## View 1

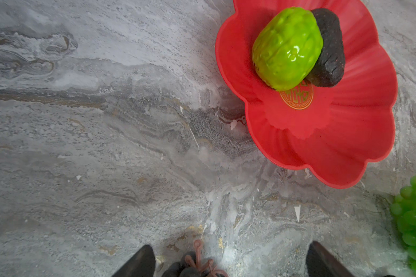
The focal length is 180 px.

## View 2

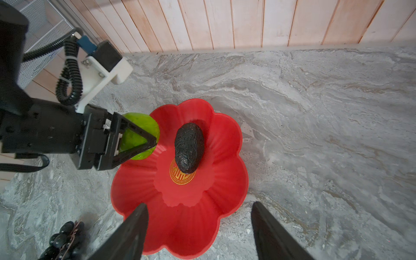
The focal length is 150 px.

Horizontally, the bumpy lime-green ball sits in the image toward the left.
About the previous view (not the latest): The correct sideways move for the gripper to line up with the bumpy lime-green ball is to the right.
